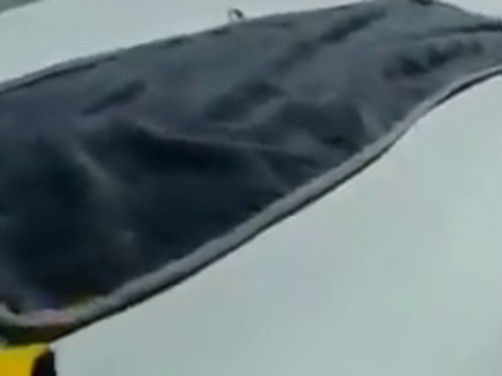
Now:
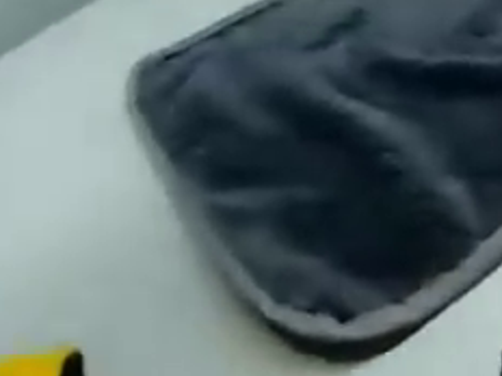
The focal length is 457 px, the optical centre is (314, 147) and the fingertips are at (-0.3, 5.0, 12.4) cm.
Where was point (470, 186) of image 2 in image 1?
[141, 240]
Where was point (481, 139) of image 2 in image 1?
[170, 204]
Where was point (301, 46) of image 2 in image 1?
[80, 108]
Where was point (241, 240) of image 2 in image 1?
out of view
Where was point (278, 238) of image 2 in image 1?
out of view
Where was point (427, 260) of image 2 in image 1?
[87, 286]
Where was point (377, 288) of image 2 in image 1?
[50, 298]
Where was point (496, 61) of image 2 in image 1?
[217, 143]
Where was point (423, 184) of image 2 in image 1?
[107, 234]
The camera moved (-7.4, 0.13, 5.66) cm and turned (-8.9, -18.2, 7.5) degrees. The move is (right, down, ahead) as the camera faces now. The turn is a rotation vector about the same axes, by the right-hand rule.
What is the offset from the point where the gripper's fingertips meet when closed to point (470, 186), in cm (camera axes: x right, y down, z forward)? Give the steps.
Match in image 1: (141, 240)
Lens distortion: too large to triangulate
Depth ≈ 18.0 cm
Right of the camera ≈ 6.4 cm
Down from the camera ≈ 1.6 cm
Offset = (right, down, depth) − fingertips = (6.4, 1.6, 18.0) − (-0.3, 5.0, 12.4) = (6.7, -3.4, 5.6) cm
Between the fingers? no
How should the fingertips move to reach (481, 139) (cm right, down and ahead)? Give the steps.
Match in image 1: (170, 204)
Lens distortion: too large to triangulate
Depth ≈ 20.0 cm
Right of the camera ≈ 7.6 cm
Down from the camera ≈ -0.4 cm
Offset = (right, down, depth) − fingertips = (7.6, -0.4, 20.0) − (-0.3, 5.0, 12.4) = (7.9, -5.4, 7.6) cm
Between the fingers? no
